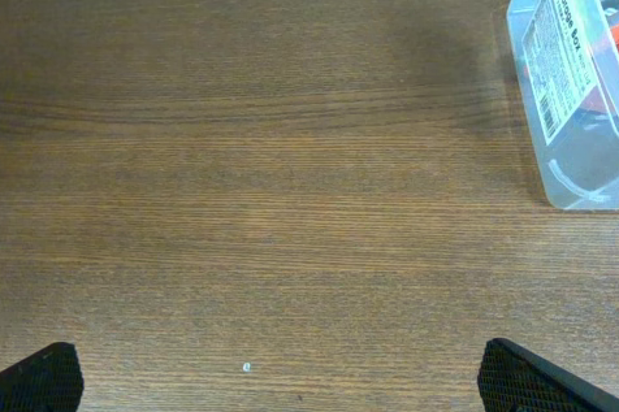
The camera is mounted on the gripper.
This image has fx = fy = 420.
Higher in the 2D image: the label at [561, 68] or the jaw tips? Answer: the label at [561, 68]
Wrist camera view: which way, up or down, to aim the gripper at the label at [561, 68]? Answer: up
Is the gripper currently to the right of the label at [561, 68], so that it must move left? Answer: no
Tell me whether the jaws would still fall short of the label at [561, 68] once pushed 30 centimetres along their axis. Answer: no
